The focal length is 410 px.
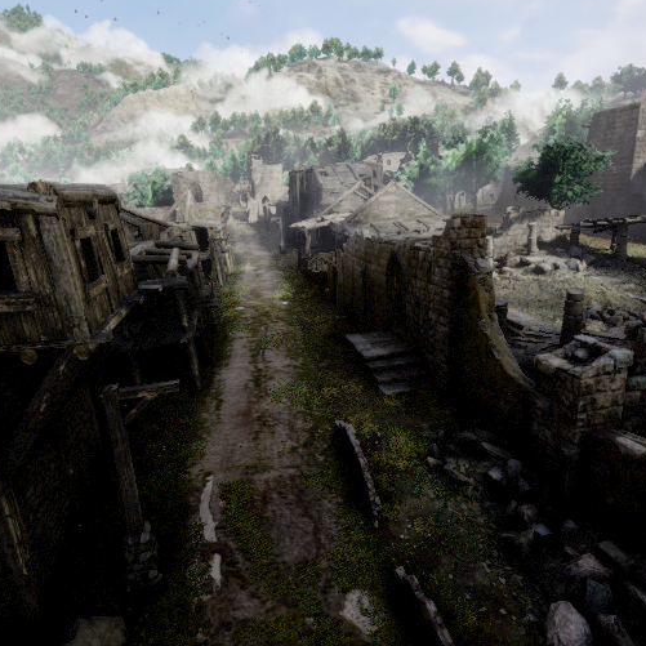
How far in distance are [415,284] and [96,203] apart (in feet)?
42.5

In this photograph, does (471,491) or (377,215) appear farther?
(377,215)

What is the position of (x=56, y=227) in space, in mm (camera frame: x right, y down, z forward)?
(-4831, -1726, 6986)

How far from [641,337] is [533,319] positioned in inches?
404

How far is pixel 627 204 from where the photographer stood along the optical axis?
3531 centimetres

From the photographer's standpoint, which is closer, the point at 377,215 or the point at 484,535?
the point at 484,535

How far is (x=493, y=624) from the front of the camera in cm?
910

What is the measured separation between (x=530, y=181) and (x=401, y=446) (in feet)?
93.1

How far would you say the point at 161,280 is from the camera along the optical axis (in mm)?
16389

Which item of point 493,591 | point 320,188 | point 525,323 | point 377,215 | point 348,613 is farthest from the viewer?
point 320,188

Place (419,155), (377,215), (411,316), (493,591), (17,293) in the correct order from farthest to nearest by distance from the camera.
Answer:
1. (419,155)
2. (377,215)
3. (411,316)
4. (493,591)
5. (17,293)

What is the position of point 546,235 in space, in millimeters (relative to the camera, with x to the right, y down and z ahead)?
(16994, -6860, 32804)

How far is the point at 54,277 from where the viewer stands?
23.6 feet

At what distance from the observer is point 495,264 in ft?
99.5

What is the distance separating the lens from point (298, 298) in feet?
102

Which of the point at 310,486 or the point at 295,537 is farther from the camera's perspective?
the point at 310,486

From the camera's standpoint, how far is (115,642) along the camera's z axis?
844 centimetres

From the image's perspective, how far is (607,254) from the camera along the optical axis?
100ft

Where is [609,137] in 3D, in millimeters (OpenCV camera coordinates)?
(23892, -15732, 35710)

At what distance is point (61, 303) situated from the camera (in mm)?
7404

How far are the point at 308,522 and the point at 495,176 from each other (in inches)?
1518

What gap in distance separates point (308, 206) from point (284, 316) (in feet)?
110

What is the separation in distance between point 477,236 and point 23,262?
13352 millimetres
